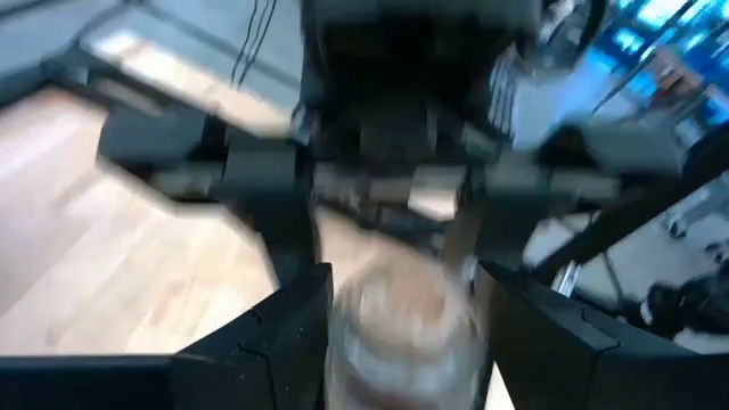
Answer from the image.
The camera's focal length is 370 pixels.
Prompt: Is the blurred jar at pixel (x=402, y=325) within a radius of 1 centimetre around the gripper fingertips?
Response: no

